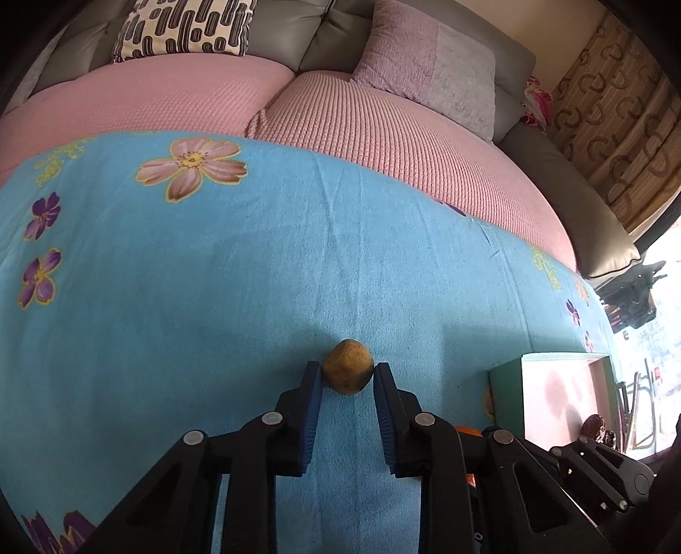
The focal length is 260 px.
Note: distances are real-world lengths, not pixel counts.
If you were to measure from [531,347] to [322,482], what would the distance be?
218 millimetres

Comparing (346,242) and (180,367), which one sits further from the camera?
(346,242)

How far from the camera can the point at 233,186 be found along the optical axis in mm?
157

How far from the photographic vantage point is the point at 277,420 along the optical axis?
2.99 inches

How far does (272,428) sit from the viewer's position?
0.237 feet

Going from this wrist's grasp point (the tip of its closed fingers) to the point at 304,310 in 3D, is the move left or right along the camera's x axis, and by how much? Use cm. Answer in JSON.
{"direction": "left", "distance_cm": 2.1}

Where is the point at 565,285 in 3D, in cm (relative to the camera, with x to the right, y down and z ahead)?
(35.5, -2.5, 31.0)

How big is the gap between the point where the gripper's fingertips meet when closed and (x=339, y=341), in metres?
0.01

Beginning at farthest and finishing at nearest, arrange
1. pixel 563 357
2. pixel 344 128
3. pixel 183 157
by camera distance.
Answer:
1. pixel 344 128
2. pixel 563 357
3. pixel 183 157

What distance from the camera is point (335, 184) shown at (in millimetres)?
194

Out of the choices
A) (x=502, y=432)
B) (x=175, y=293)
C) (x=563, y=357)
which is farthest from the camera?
(x=563, y=357)

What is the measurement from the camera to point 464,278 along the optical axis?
20.2 centimetres

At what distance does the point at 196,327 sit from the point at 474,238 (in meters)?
0.25

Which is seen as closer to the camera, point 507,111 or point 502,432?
point 502,432

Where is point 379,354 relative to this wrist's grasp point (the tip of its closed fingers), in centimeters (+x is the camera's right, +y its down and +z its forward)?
(1.9, -0.5, 1.2)

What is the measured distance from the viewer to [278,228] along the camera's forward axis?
0.508 feet

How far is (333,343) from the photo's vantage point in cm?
13.5

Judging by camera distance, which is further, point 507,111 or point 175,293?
point 507,111

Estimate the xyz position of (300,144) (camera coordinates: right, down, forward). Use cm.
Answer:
(-5.1, -17.9, 25.9)

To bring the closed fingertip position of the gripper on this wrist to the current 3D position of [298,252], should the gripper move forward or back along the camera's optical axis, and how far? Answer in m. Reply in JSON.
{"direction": "forward", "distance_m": 0.022}

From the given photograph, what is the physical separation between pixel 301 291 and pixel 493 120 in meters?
0.73

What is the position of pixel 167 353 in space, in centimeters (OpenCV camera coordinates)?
(-8.3, 2.5, 10.0)

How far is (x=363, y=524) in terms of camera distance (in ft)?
0.30

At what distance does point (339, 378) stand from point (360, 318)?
4.3cm

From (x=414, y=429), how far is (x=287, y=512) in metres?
0.07

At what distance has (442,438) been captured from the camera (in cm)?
6.6

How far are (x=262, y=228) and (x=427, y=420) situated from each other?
5.35 inches
